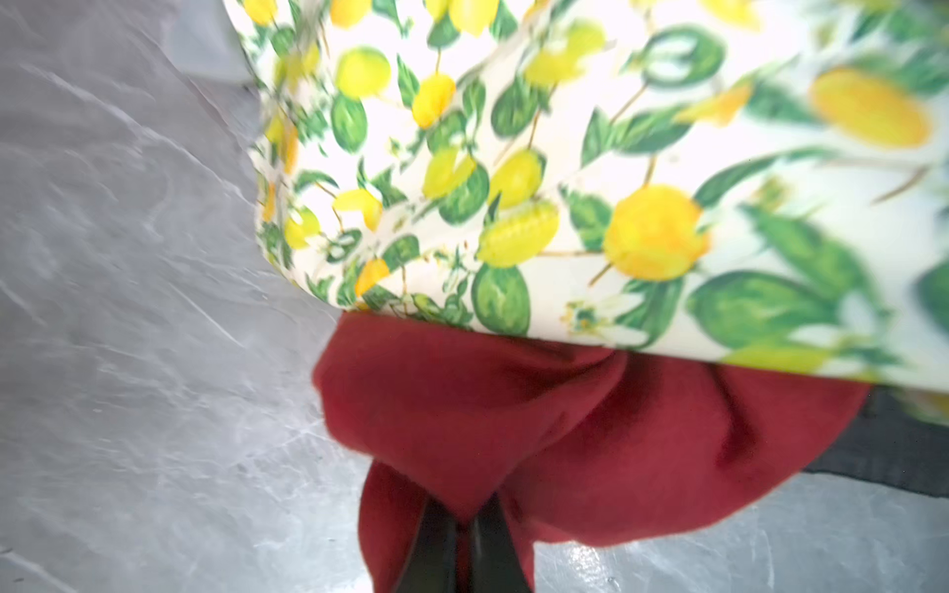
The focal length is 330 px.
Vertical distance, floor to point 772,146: 15.1 centimetres
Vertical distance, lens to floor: 21.6 centimetres
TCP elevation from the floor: 11.3 centimetres
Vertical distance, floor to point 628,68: 14.0 centimetres
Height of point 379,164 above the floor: 7.5 centimetres
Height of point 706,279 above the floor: 14.3 centimetres
